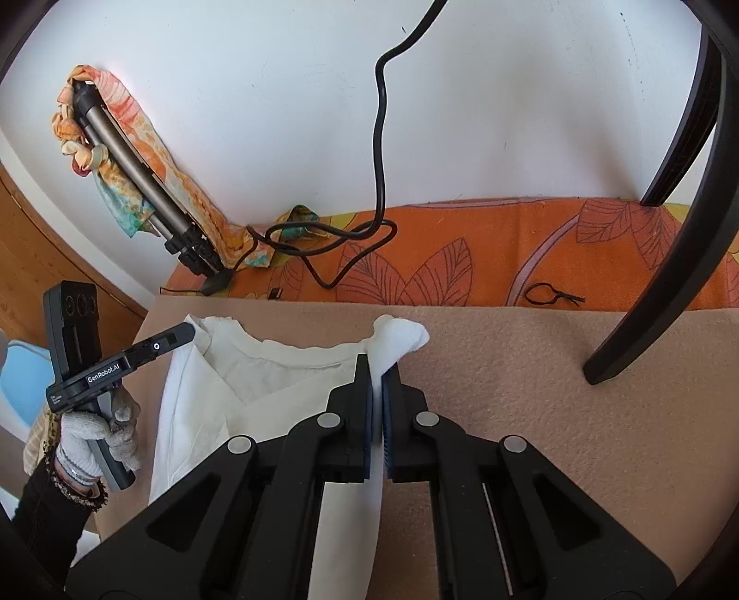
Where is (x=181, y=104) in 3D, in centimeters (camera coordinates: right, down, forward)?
(-16.8, -16.7, 17.0)

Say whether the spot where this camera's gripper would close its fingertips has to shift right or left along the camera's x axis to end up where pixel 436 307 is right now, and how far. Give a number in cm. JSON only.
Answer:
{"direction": "right", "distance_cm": 3.4}

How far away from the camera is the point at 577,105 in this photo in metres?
0.098

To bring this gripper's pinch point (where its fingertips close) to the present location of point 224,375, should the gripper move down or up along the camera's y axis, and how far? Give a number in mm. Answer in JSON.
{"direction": "down", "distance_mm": 31}

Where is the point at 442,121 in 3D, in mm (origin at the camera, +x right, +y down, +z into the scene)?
(43, -102, 146)

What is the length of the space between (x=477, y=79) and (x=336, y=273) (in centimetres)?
16.0

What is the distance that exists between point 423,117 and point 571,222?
0.365 feet

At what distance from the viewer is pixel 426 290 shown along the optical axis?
6.44 inches

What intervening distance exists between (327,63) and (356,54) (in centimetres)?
2.0

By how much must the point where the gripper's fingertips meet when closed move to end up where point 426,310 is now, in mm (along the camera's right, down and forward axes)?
(29, -26, 23)

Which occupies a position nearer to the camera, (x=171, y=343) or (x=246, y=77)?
(x=246, y=77)

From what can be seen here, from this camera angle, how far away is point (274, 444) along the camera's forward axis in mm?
70

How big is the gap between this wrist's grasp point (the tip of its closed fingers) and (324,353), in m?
0.045

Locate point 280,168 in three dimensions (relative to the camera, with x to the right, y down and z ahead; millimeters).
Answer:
(-78, -106, 222)

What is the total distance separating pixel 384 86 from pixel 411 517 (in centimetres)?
18.5

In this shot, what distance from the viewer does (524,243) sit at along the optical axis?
0.149 metres

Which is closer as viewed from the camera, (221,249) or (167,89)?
(167,89)

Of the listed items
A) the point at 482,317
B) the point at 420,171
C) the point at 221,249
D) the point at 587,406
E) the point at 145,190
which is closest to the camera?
the point at 587,406

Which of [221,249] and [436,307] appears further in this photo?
[221,249]

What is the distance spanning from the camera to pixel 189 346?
21.0 centimetres

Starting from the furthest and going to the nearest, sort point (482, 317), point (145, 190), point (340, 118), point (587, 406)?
point (145, 190) > point (340, 118) > point (482, 317) > point (587, 406)

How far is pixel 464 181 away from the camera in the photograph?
17.9 cm

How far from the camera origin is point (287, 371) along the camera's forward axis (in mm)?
173

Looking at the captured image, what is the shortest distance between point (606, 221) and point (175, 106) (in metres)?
0.350

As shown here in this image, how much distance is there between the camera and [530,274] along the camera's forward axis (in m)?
0.137

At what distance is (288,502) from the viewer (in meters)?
0.046

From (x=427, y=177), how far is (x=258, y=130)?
13.8cm
